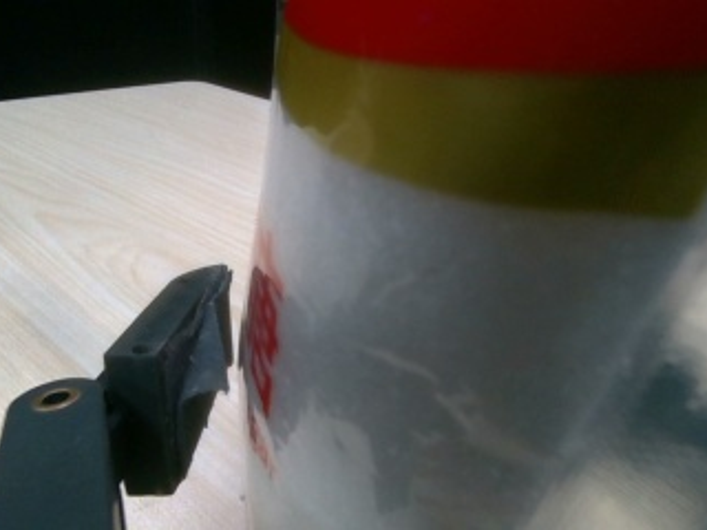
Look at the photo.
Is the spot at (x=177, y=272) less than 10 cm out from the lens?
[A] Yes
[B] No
B
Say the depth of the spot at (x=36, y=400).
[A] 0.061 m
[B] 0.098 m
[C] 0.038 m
A
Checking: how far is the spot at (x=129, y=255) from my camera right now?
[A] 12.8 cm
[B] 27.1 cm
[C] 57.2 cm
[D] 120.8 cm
B
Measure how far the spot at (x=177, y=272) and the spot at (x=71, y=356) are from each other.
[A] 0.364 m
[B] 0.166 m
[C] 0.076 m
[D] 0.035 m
C
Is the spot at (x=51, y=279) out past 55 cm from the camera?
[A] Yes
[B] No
B
